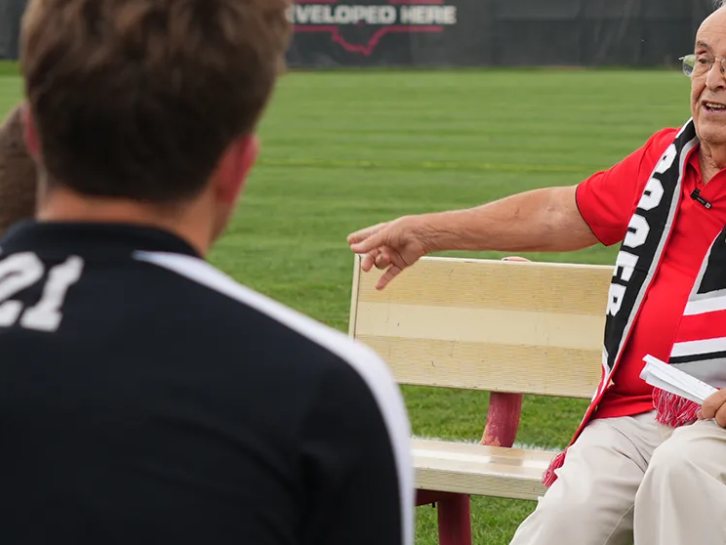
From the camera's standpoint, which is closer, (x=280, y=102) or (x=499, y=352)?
(x=499, y=352)

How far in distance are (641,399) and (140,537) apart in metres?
2.63

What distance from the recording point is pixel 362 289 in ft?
17.0

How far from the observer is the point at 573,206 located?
4707 millimetres

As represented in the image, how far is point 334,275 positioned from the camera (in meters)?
11.0

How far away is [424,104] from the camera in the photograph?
29.5 m

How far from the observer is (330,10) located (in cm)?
4389

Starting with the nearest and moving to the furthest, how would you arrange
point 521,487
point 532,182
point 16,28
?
1. point 521,487
2. point 532,182
3. point 16,28

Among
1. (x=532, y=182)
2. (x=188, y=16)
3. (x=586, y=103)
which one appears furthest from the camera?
(x=586, y=103)

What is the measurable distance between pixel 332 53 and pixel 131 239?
138ft

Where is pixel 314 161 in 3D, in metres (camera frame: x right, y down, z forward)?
(-0.43, -0.99, 18.89)

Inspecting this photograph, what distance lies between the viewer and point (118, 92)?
1.84 meters

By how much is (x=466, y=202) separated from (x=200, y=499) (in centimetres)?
1324

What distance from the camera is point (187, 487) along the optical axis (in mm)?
1828

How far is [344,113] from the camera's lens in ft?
88.7

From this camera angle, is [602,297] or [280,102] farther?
[280,102]

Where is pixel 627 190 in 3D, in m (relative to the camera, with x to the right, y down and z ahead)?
(0.59, -0.18, 4.64)

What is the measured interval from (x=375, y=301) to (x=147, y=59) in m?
3.38

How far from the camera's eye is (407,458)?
196cm

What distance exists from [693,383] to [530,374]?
841 mm

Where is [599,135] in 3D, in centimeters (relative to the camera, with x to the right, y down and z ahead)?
(253, -147, 2241)

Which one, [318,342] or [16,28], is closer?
[318,342]

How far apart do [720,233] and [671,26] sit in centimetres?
4325
